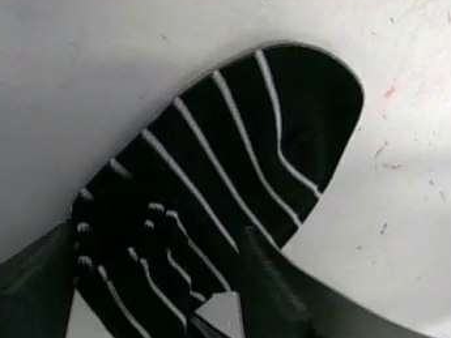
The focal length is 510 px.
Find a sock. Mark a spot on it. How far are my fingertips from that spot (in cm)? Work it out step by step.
Where the fingertips would meet: at (155, 236), depth ≈ 14.9 cm
Sock: at (243, 152), depth ≈ 16.2 cm
Forward = object depth − fingertip depth = 16.2 − 14.9 = 1.3 cm
Right of the fingertips ≈ 2.7 cm
Down from the fingertips ≈ -2.5 cm
Total distance = √(forward² + right² + down²) = √(1.3² + 2.7² + (-2.5)²) = 3.9 cm
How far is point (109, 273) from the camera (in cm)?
16.0
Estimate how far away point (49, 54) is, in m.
0.123
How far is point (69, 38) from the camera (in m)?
0.124
